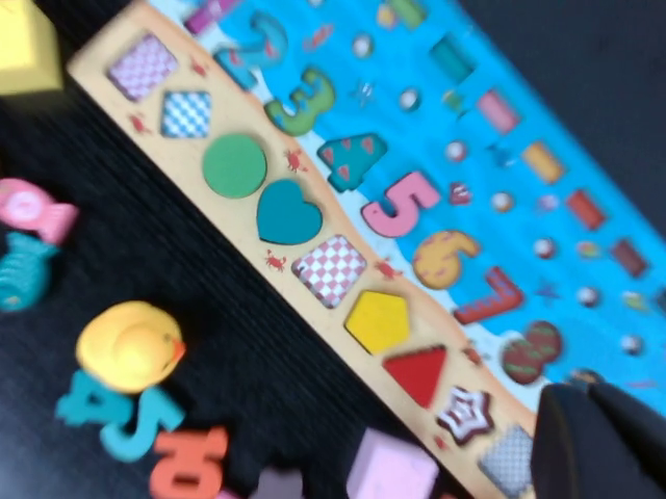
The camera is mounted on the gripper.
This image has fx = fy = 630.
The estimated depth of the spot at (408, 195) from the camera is 0.353 metres.
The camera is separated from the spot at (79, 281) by 0.338 metres.
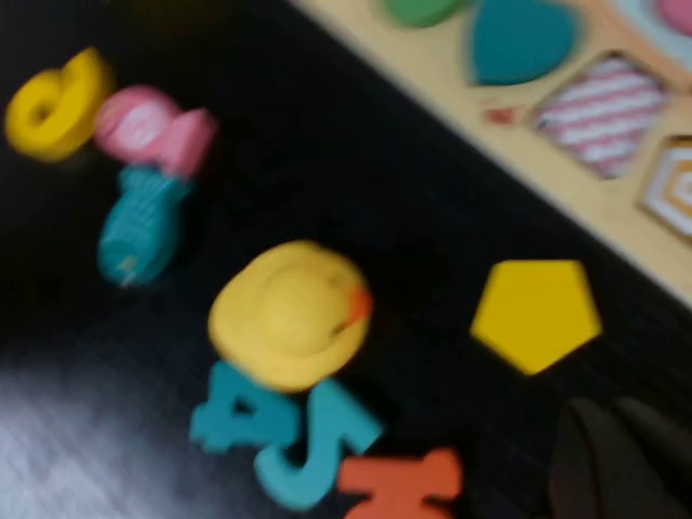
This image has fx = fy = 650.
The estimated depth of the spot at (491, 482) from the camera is 0.198 metres.
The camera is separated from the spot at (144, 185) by 0.237 metres.
